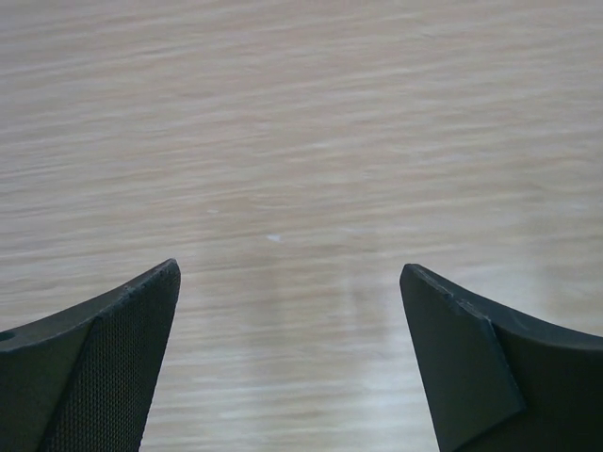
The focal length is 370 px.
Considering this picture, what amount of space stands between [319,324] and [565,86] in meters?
0.318

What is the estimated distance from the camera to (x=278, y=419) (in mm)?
303

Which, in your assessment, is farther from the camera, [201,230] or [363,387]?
[201,230]

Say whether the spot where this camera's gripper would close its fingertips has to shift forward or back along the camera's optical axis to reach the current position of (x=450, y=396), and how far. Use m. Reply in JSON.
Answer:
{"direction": "back", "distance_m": 0.043}

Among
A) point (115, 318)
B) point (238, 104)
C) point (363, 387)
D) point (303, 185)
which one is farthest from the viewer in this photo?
point (238, 104)

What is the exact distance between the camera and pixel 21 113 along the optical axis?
398mm

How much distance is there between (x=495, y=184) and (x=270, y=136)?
21.2cm

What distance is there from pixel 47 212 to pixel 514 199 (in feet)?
1.461

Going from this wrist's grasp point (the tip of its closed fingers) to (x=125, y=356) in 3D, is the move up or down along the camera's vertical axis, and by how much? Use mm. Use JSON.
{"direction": "down", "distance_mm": 17}

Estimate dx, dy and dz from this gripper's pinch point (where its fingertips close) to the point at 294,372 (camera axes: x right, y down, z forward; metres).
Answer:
(-0.003, 0.103, 0.161)

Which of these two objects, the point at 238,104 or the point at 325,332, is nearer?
the point at 325,332

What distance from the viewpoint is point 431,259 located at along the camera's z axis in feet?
1.049

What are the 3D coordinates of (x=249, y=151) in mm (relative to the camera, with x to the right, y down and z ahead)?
(-52, -75, 360)

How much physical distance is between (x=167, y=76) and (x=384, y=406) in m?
0.381

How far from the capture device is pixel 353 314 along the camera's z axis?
12.44 inches

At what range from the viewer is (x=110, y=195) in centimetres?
36.4

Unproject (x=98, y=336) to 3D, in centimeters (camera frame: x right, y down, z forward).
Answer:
(-4.9, 2.6, 8.8)

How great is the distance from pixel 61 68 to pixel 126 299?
422mm

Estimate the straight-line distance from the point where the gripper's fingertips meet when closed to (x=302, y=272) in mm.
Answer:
180

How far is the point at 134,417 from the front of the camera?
108 millimetres

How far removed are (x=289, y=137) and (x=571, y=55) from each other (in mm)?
280

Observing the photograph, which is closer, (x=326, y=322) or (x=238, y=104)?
(x=326, y=322)

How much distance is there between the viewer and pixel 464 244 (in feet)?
1.049

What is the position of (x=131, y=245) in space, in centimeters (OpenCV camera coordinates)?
(-16.3, 1.6, 35.0)

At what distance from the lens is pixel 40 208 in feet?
1.211

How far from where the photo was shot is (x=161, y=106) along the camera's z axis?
0.381 meters

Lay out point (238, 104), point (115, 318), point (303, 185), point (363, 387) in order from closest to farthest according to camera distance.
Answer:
point (115, 318)
point (363, 387)
point (303, 185)
point (238, 104)
